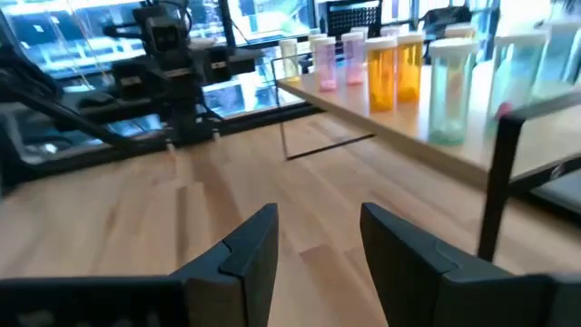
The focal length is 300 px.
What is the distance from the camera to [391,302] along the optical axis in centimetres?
8.1

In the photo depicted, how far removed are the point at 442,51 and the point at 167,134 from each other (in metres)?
0.649

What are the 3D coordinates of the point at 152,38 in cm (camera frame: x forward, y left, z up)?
(49.2, 24.4, 21.1)

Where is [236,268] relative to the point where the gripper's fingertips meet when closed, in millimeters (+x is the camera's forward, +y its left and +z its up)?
(-48, 23, -3)

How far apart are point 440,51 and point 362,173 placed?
1.034ft

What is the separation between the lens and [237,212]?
41.4 cm

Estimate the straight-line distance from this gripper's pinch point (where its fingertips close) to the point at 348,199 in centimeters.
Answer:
30.7

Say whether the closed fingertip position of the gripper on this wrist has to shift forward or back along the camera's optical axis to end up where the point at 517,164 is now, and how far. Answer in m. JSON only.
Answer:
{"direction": "forward", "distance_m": 0.053}

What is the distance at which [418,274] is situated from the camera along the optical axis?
66mm

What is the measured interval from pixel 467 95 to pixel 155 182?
515 mm

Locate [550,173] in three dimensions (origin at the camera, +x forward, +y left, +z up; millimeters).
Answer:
(167, -146, -6)

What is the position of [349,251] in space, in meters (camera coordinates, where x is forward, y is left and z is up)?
(0.322, -0.058, -0.096)

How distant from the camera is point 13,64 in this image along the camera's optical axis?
0.550m

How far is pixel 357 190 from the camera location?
427 mm

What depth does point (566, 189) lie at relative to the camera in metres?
0.337

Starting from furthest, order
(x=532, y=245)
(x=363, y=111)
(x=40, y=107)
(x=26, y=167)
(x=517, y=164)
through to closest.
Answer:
(x=26, y=167)
(x=40, y=107)
(x=532, y=245)
(x=363, y=111)
(x=517, y=164)

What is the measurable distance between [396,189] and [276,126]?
0.393 meters

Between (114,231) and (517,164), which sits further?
(114,231)

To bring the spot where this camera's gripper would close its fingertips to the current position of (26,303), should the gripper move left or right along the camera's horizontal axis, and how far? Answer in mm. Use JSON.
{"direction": "left", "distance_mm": 43}

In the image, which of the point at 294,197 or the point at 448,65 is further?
the point at 294,197

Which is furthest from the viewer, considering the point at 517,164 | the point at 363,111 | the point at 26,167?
the point at 26,167

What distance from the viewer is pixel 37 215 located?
0.474 meters

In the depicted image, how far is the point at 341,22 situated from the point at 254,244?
248.3 cm

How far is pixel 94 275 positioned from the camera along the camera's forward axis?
13.09 inches

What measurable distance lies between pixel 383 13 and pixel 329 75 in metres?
2.371

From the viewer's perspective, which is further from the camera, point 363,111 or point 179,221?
point 179,221

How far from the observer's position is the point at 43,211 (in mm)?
485
